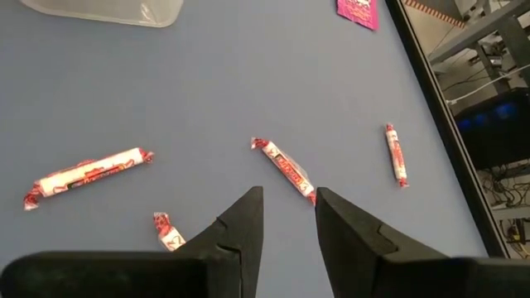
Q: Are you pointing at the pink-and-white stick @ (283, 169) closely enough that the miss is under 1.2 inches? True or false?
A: false
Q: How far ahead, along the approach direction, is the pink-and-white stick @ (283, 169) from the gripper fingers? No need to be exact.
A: 6 inches
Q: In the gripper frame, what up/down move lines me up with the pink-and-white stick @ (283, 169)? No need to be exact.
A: down 2 inches
